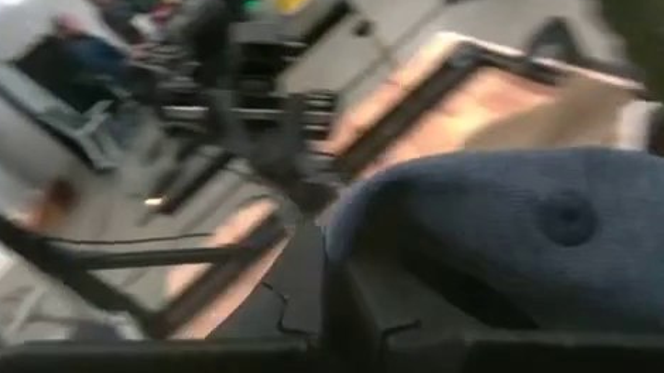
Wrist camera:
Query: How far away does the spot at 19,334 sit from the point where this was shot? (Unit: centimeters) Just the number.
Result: 189.5
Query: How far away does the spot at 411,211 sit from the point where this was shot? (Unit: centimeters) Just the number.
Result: 10.6
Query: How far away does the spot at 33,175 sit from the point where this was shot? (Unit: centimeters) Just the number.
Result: 468.7
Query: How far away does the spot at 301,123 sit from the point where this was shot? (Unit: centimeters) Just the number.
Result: 49.3
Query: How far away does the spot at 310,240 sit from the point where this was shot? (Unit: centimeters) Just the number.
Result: 9.5
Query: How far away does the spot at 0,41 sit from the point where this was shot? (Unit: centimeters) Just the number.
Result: 414.2
